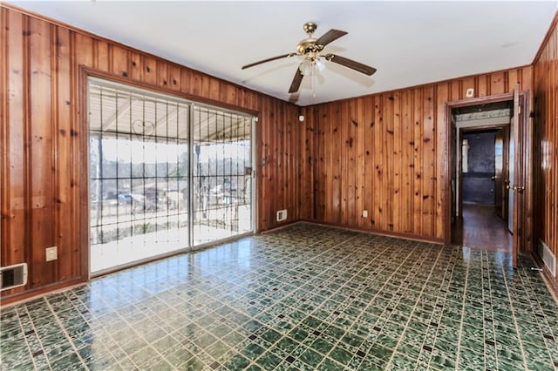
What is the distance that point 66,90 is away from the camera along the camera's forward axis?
8.79 ft

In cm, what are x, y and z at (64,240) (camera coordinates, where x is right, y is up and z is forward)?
(-221, -57, 268)

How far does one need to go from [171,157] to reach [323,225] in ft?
11.1

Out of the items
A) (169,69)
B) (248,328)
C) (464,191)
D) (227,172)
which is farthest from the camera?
(464,191)

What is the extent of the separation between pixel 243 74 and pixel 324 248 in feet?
9.58

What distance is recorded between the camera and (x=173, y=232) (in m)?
3.79

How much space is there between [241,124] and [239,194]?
1.27m

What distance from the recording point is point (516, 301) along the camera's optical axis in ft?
7.71

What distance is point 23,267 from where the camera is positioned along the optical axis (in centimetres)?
242

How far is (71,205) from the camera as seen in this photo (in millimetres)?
2727

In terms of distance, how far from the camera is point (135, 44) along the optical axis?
3025 millimetres

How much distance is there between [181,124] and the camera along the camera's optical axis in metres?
3.76

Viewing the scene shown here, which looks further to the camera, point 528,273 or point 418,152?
point 418,152

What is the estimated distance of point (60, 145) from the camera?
2.65 meters

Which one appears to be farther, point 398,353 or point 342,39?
point 342,39

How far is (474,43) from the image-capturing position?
2.98 metres

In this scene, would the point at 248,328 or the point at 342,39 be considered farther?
the point at 342,39

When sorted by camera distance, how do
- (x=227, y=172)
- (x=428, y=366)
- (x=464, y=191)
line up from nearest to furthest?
(x=428, y=366) < (x=227, y=172) < (x=464, y=191)

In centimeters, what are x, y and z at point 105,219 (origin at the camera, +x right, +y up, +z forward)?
(-209, -41, 316)

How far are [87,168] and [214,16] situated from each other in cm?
208

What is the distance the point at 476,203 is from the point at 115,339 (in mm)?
11163

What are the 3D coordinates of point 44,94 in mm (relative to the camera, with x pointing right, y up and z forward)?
(-2283, 889, 2547)

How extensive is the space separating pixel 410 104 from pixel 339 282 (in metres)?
3.43
